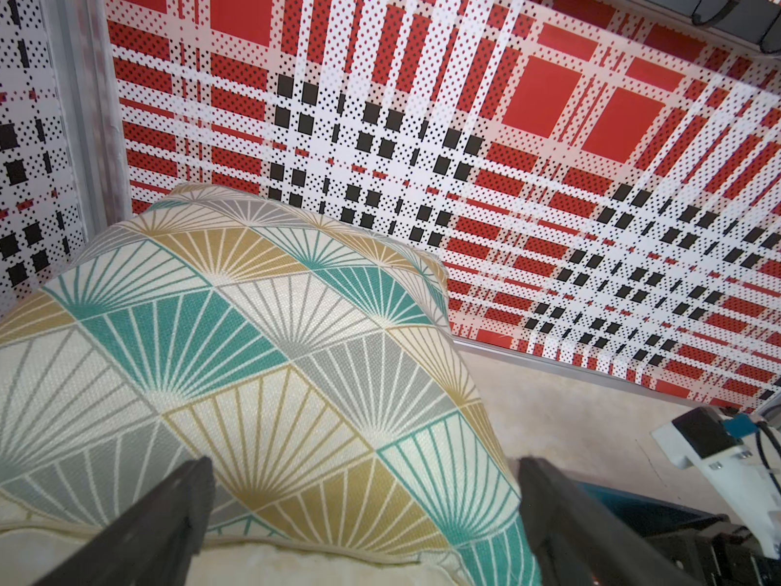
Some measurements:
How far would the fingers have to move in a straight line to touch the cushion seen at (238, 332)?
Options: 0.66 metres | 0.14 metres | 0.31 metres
0.14 metres
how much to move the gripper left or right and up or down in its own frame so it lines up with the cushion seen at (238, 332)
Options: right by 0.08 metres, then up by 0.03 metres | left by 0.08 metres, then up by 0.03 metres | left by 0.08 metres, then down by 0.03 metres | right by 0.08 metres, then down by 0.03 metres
left by 0.08 metres, then down by 0.03 metres
